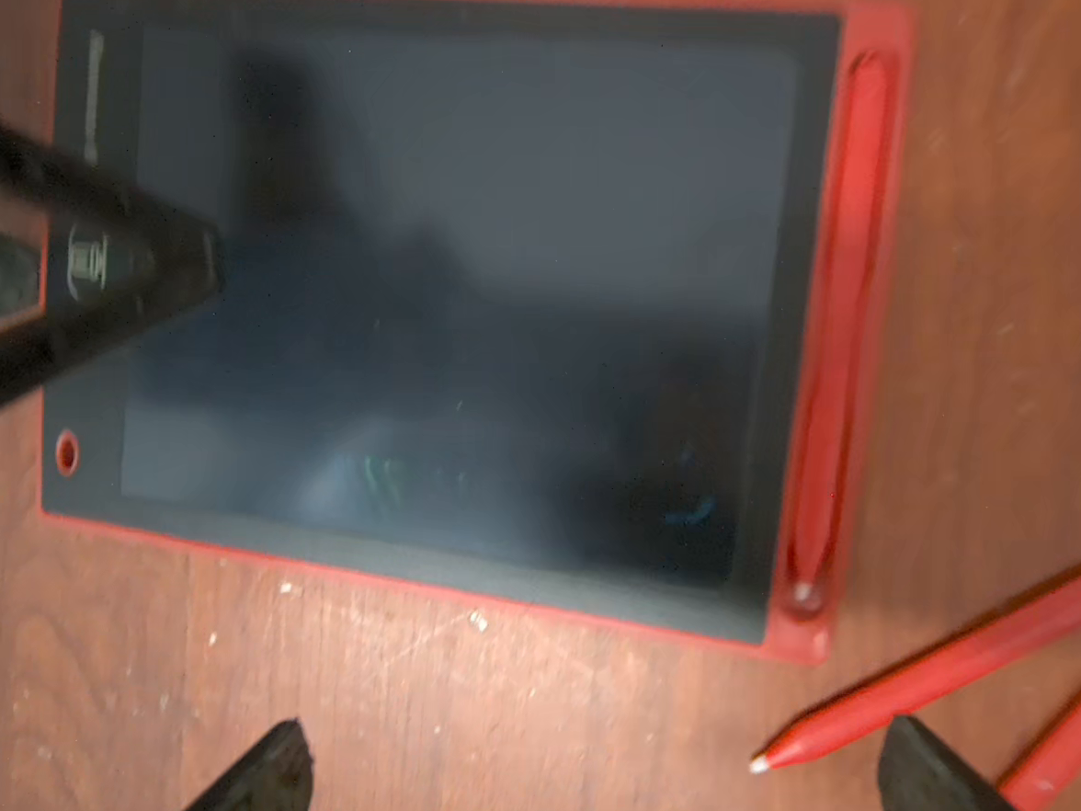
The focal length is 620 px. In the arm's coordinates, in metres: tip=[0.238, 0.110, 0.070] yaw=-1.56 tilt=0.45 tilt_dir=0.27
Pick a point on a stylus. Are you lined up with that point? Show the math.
Stylus: pixel (998, 645)
Spot straight below the gripper: (637, 619)
Error right in the picture ≈ 0.082 m
Error up in the picture ≈ -0.001 m
Picture right, in the arm's axes = (cos(yaw), sin(yaw)) = (cos(-1.56), sin(-1.56)) = (0.011, -1.000)
Picture up, in the arm's axes = (-sin(yaw), cos(yaw)) = (1.000, 0.011)
Move = error right · picture right + error up · picture up = 0.082 · (0.011, -1.000) + (-0.001) · (1.000, 0.011) = (0.000, -0.082) m
New position = tip + move = (0.238, 0.110) + (0.000, -0.082) = (0.238, 0.028) m
Length of the move = √(0.000² + (-0.082)²) = 0.082 m
Lined up (within 0.02 m)? 0.082 ≥ 0.02, so no
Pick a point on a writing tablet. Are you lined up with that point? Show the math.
Writing tablet: pixel (454, 294)
Spot straight below the gripper: (637, 619)
Error right in the picture ≈ -0.046 m
Error up in the picture ≈ 0.076 m
Picture right, in the arm's axes = (cos(yaw), sin(yaw)) = (cos(-1.56), sin(-1.56)) = (0.011, -1.000)
Picture up, in the arm's axes = (-sin(yaw), cos(yaw)) = (1.000, 0.011)
Move = error right · picture right + error up · picture up = -0.046 · (0.011, -1.000) + 0.076 · (1.000, 0.011) = (0.075, 0.047) m
New position = tip + move = (0.238, 0.110) + (0.075, 0.047) = (0.313, 0.157) m
Length of the move = √(0.075² + 0.047²) = 0.089 m
Lined up (within 0.02 m)? 0.089 ≥ 0.02, so no
